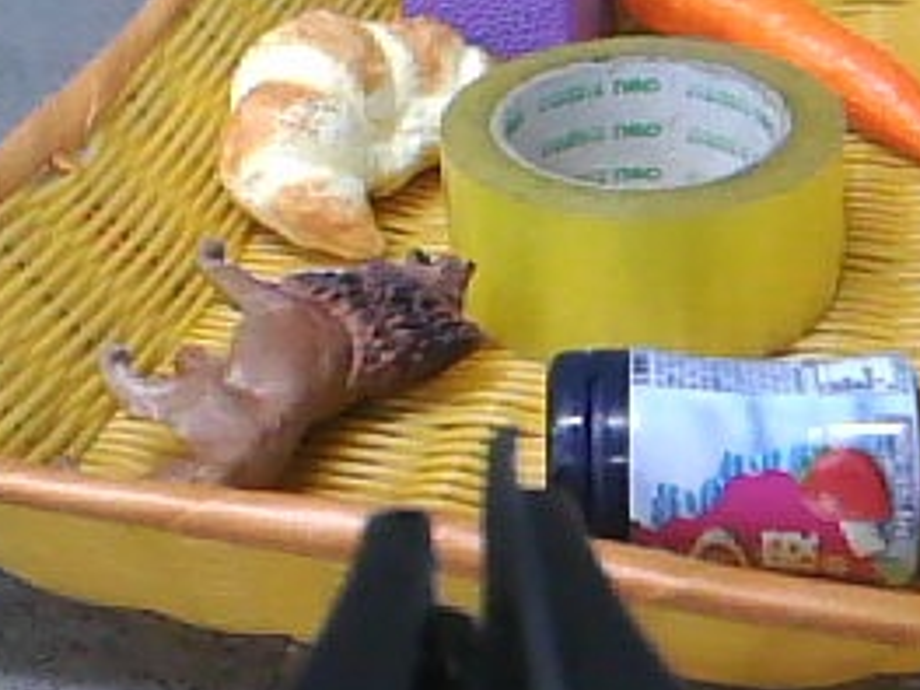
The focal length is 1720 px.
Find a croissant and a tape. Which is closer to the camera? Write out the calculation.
Croissant: at (337, 96), depth ≈ 51.5 cm
Tape: at (603, 222), depth ≈ 43.0 cm
Comparison: 43.0 < 51.5
Closer: tape
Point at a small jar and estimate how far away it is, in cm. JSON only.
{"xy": [781, 464], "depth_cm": 35.7}
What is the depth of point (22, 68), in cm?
67.0
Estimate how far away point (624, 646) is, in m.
0.09
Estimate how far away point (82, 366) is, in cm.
44.7
